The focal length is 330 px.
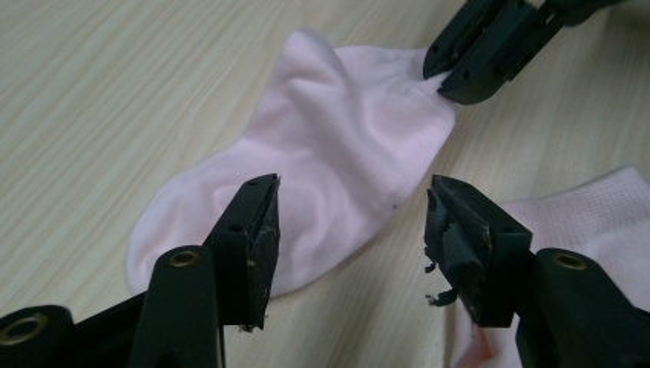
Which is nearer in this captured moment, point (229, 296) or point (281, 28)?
point (229, 296)

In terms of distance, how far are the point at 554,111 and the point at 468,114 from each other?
44 mm

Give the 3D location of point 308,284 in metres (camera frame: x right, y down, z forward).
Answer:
(-0.007, 0.041, 0.135)

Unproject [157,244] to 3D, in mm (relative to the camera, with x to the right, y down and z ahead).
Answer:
(-67, 24, 132)

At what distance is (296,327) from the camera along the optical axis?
5.05 inches

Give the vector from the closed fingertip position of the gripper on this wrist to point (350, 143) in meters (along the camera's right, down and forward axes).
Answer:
(-0.001, -0.022, 0.004)

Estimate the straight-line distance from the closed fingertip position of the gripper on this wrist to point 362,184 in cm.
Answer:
1.1

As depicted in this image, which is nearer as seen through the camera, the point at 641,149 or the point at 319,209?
the point at 319,209

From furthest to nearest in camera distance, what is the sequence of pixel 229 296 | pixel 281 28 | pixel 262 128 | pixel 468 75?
pixel 281 28
pixel 262 128
pixel 468 75
pixel 229 296

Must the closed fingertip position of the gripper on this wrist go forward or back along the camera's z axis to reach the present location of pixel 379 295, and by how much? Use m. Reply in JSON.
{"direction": "forward", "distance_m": 0.019}

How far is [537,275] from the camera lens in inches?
2.51

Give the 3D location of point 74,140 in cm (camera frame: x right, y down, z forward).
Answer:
(-12.8, -2.2, 16.8)

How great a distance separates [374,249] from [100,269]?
117 mm

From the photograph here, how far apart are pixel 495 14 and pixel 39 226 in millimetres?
211

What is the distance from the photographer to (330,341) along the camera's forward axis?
0.126m

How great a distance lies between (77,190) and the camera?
15.6 cm

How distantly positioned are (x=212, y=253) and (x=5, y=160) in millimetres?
167

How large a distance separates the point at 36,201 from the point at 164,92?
7.9 centimetres

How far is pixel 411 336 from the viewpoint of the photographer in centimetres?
12.6

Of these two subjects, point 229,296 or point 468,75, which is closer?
point 229,296

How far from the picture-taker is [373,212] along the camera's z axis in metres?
0.126

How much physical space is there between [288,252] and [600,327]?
9.1 cm

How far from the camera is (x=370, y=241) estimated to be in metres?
0.141

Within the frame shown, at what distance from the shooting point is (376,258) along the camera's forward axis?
13.9cm

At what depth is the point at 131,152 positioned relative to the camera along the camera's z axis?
6.45 inches

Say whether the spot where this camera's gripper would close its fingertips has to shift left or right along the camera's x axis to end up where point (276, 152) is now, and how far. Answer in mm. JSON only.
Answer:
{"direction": "left", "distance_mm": 31}

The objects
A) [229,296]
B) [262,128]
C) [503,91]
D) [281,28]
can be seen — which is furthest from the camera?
[281,28]
